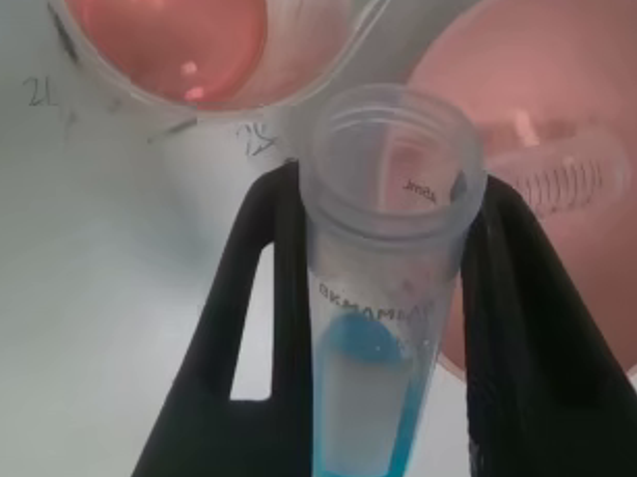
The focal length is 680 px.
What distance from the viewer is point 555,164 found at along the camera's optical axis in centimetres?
28.9

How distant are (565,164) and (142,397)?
0.201m

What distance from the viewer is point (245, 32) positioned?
0.258 meters

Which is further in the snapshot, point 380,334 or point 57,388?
point 57,388

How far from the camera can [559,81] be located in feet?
0.911

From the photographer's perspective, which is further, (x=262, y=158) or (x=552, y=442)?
(x=262, y=158)

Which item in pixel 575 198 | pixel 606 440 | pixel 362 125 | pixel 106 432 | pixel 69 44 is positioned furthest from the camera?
pixel 575 198

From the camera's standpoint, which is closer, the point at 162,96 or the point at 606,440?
the point at 606,440

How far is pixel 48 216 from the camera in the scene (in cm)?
24.7

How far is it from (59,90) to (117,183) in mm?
39

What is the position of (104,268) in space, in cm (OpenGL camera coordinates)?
(-8.1, -1.1, -25.6)

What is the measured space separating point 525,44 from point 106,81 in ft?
0.522

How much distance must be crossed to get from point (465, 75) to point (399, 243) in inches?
7.09

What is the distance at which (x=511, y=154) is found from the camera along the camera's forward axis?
286 mm

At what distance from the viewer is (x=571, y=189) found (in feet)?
0.954

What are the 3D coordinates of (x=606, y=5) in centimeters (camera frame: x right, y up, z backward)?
(10.2, 8.3, -23.4)

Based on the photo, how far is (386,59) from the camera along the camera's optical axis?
0.919 feet

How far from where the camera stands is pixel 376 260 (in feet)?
0.366

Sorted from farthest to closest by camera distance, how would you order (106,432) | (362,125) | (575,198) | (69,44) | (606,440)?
(575,198)
(106,432)
(69,44)
(362,125)
(606,440)

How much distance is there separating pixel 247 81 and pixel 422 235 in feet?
0.562

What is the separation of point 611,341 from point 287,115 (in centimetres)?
15.6

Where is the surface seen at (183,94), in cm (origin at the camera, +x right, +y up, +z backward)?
(-5.1, 5.5, -25.4)

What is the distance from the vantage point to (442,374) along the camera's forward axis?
313 millimetres
